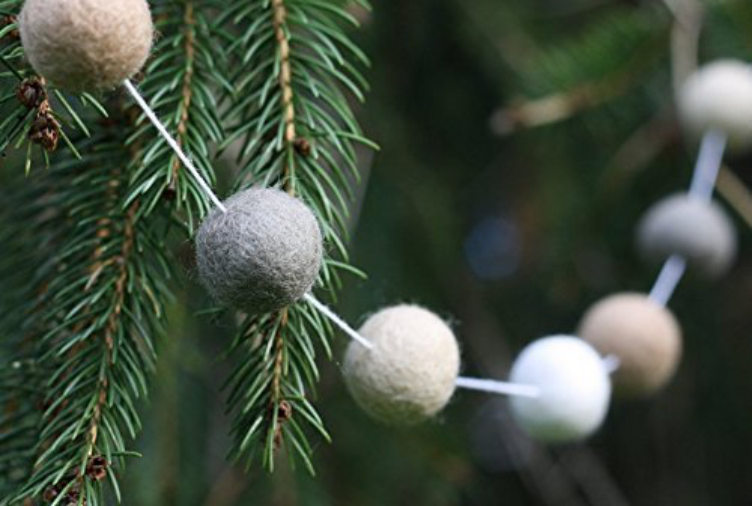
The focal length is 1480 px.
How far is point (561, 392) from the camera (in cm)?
32.7
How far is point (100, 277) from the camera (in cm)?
29.7
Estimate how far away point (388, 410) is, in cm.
30.0
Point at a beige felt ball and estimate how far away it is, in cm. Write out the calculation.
Location: (403, 365)
Opposite edges: (376, 419), (429, 312)
Size in the image = sqrt((429 - 376)^2 + (419 - 312)^2) = 119 px
Actual size ≈ 2.4 cm
Distance from the camera = focal length * actual size / size in the image = 1480 * 2.4 / 119 = 29.8 cm
